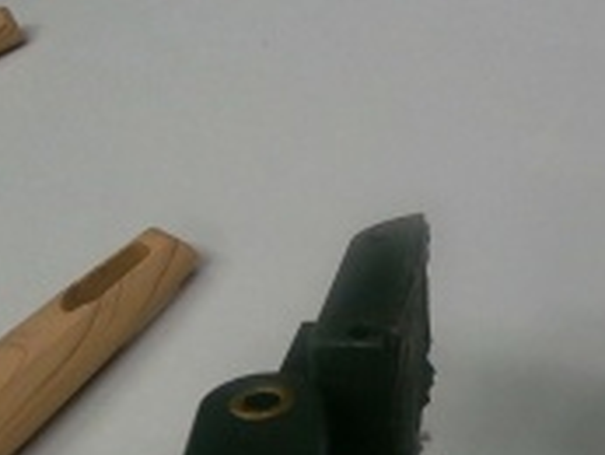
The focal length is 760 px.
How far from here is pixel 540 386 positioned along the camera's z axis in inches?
5.58

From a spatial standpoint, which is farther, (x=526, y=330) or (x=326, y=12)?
(x=326, y=12)

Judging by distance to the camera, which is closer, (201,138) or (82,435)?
(82,435)

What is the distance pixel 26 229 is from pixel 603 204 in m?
0.16

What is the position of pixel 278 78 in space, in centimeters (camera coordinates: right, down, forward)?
(-0.6, -4.6, 24.4)

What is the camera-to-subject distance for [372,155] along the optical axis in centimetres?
20.5

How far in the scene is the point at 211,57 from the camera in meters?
0.27

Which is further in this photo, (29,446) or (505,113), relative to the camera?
(505,113)

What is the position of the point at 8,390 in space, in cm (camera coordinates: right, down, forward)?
(-5.8, 3.3, 16.7)

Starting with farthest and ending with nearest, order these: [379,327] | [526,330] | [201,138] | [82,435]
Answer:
[201,138] → [82,435] → [526,330] → [379,327]

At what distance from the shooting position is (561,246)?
16.3 centimetres

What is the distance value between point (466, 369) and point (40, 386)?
88 mm

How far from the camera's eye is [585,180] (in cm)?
17.3

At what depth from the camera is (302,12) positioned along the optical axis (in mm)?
267

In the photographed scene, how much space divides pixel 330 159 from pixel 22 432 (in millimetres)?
97

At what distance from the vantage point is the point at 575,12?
0.716 ft

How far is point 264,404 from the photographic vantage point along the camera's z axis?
7.4 cm

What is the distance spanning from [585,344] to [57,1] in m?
0.27

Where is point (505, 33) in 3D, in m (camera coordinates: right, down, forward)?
(0.061, -0.058, 0.223)

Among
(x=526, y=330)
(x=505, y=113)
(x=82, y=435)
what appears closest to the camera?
(x=526, y=330)

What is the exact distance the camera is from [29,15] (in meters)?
0.33

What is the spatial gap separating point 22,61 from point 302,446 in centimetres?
27.0
